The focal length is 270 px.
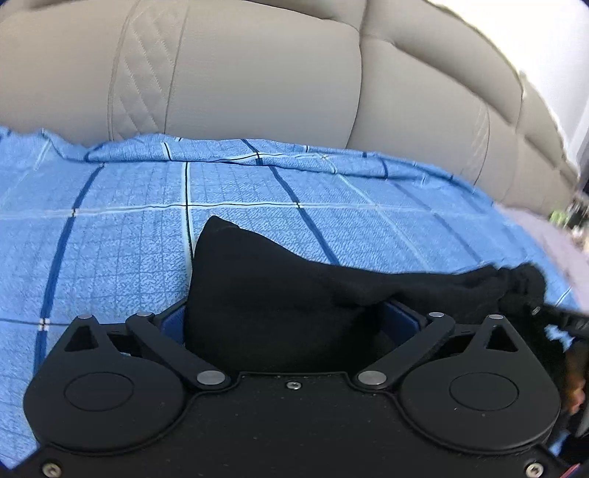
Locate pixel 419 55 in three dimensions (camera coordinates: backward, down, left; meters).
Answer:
(-0.423, -0.362, -0.247)

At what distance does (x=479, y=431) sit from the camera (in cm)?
3.6

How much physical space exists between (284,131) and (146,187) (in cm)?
22.2

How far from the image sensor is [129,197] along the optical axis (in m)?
0.226

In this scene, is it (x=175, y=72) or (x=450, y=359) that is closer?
(x=450, y=359)

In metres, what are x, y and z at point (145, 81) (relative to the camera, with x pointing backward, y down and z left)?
(-0.275, -0.200, 0.193)

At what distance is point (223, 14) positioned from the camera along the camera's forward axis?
284 millimetres

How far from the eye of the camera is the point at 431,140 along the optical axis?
0.491 m

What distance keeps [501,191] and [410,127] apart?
47.6cm

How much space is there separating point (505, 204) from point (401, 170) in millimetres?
595

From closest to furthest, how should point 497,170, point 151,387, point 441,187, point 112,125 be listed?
point 151,387, point 112,125, point 441,187, point 497,170

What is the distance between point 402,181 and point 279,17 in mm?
335

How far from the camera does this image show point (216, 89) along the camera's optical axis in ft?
1.049

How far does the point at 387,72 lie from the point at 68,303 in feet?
1.808

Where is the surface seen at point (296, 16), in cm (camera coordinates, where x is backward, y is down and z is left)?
(-33.0, -34.2, -0.2)

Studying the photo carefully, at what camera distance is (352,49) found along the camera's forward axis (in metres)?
0.391

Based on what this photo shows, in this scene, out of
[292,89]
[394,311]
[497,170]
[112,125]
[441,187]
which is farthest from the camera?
[497,170]

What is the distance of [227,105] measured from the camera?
0.336 meters

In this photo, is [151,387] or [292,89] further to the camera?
[292,89]

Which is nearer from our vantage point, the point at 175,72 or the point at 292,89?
the point at 175,72

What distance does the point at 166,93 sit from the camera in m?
0.294

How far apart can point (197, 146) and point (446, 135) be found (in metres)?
0.490

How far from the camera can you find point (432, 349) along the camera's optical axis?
72 mm
